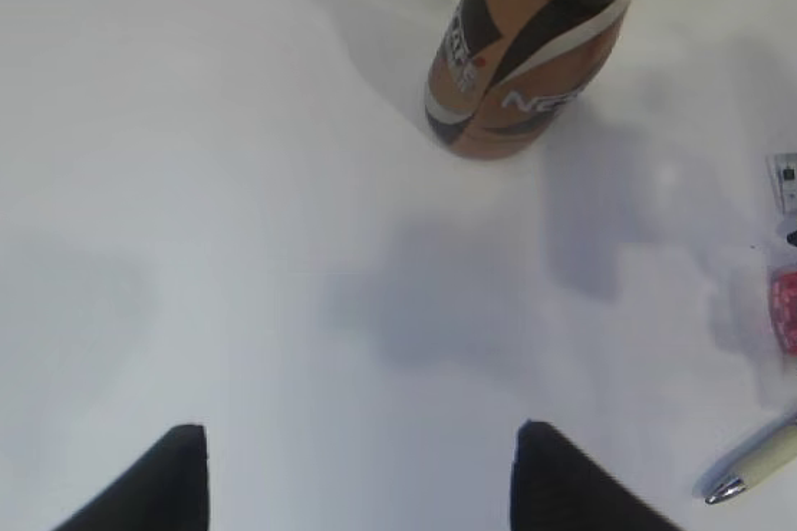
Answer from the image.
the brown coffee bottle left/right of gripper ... right
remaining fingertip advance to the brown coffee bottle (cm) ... 15
